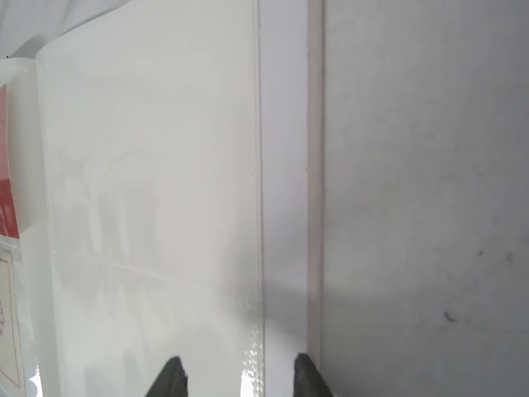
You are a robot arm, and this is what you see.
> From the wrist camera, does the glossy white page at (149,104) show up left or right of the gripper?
left
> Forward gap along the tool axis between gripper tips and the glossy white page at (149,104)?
2.8 inches
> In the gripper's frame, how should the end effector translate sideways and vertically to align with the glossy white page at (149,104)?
left 1.5 inches / up 2.6 inches
